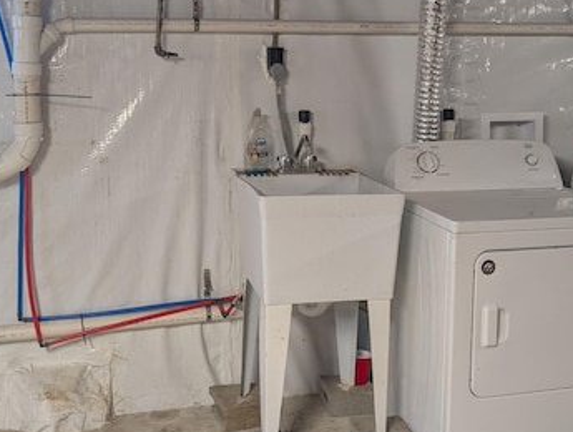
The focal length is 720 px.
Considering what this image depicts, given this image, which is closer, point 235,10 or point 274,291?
point 274,291

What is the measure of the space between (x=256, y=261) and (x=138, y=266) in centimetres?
67

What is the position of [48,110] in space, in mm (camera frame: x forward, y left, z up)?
(2653, 874, 390)

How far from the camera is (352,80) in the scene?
292 centimetres

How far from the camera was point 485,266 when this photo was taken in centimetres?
224

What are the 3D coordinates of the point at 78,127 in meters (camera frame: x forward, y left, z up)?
(2.69, 0.77, 0.33)

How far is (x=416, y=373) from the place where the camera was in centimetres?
252

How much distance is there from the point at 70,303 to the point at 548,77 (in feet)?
7.31

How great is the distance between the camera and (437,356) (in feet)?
7.70

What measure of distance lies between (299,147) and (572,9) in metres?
1.41

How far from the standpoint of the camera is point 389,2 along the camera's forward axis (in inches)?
115

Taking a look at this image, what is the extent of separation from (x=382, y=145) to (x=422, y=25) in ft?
1.71

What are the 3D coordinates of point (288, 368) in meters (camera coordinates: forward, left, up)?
(3.02, -0.01, -0.62)

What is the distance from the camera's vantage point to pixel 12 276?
107 inches

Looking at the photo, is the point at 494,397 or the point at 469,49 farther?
the point at 469,49

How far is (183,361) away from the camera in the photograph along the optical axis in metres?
2.93

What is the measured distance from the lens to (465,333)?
7.47 ft

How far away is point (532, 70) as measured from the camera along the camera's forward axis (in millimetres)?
3134

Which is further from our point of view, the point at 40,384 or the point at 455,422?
the point at 40,384

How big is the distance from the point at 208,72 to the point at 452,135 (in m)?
1.03

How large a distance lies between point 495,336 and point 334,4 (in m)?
1.43
